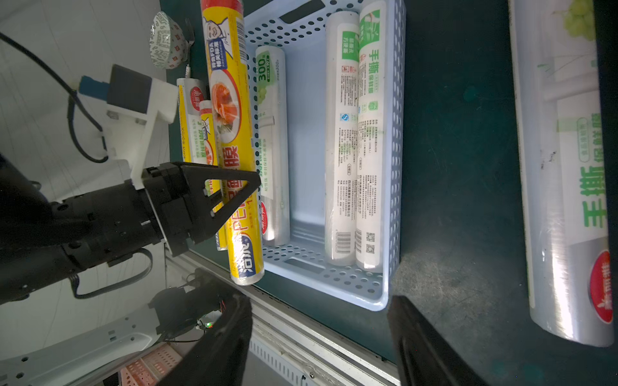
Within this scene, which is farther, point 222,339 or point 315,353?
point 315,353

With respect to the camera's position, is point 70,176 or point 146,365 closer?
point 70,176

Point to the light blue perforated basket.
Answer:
(391, 167)

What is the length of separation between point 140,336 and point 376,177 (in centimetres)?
47.6

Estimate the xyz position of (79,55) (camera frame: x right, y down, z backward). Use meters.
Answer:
(-0.568, -0.298, -0.523)

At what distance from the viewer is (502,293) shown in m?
0.235

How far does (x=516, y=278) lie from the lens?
0.748 feet

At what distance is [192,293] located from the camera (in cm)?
49.0

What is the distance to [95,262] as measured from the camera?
0.171m

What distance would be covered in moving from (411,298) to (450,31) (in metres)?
0.307

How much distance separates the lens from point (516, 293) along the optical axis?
22.9 cm

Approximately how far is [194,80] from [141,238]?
1.376ft

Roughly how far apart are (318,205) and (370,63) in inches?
7.97

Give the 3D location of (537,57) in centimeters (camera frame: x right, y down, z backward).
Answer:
(18.3, -10.1, -17.7)

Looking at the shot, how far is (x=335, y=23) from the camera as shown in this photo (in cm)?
26.8

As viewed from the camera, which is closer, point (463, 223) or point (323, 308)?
point (463, 223)

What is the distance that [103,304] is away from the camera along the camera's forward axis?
0.603m

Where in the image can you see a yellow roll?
[233,133]

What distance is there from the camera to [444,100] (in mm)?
254
